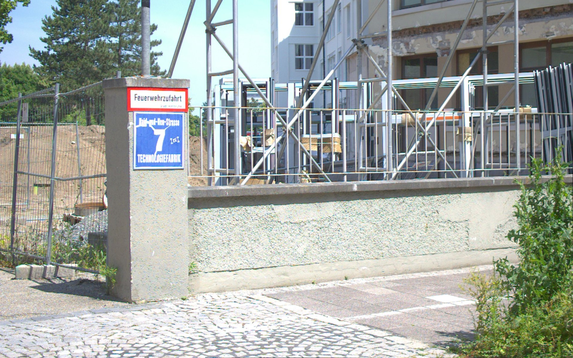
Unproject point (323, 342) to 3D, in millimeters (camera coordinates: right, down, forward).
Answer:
(290, 1249, 7668)

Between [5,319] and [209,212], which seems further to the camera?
[209,212]

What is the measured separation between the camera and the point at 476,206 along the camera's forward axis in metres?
11.2

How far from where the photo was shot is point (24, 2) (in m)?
32.5

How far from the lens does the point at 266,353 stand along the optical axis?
727 centimetres

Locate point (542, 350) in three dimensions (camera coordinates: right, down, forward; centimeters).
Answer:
(171, 115, 677)

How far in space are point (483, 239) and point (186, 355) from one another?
5.03 meters

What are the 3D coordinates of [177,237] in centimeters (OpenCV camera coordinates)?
(-95, 54, 906)

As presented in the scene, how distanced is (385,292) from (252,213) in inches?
58.0

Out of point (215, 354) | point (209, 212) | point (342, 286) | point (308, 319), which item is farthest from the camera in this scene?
point (342, 286)

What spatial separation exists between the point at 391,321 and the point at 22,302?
3.29m

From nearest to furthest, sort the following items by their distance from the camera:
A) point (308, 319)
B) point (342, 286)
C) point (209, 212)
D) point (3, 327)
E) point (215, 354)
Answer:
point (215, 354), point (3, 327), point (308, 319), point (209, 212), point (342, 286)

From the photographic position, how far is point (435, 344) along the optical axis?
7700 mm

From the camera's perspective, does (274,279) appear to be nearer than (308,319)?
No

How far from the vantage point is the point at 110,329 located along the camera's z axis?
8038mm

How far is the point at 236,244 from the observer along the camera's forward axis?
9525 mm

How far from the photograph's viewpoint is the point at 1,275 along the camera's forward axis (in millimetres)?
11253

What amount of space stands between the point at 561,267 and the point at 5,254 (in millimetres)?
8183

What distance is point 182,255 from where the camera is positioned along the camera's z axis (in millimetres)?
9114

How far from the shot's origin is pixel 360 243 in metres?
10.3

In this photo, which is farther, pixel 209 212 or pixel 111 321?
pixel 209 212

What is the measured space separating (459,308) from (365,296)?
3.08 ft

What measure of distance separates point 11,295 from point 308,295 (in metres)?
2.80
